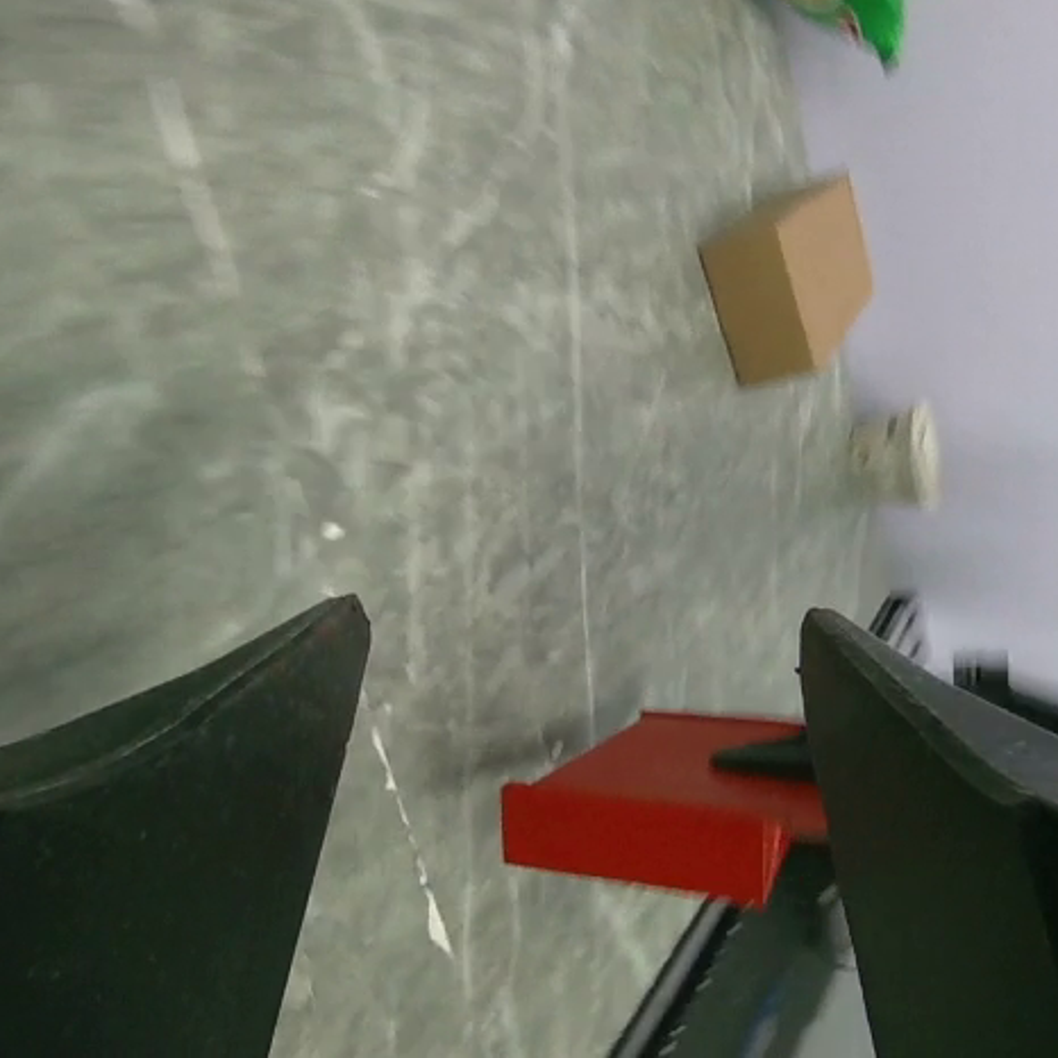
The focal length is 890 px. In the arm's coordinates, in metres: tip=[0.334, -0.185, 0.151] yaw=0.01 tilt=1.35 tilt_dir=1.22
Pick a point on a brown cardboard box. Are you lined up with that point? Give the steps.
Brown cardboard box: at (786, 269)
Spot straight below the gripper: (124, 663)
Gap right in the picture: about 0.315 m
Gap up in the picture: about 0.255 m
Picture right, in the arm's axes = (cos(yaw), sin(yaw)) = (cos(0.01), sin(0.01)) = (1.000, 0.010)
Picture up, in the arm's axes = (-sin(yaw), cos(yaw)) = (-0.010, 1.000)
Move = gap right * picture right + gap up * picture up = 0.315 * (1.000, 0.010) + 0.255 * (-0.010, 1.000) = (0.312, 0.258) m
Goal = tip + move = (0.334, -0.185) + (0.312, 0.258) = (0.646, 0.073) m
Length of the move = sqrt(0.312^2 + 0.258^2) = 0.405 m
Lined up (within 0.02 m)? 0.405 >= 0.02, so no
